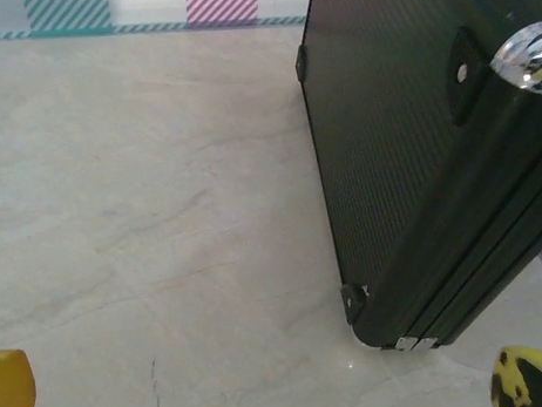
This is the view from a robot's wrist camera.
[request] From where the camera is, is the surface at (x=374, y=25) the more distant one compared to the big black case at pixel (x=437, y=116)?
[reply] Yes
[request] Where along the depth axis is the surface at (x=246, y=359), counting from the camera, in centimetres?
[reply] Maybe 27.7 cm.
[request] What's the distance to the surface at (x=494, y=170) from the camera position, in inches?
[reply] 6.3 in.
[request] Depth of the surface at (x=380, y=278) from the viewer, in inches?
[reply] Roughly 9.3 in.
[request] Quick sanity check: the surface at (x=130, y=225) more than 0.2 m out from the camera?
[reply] Yes
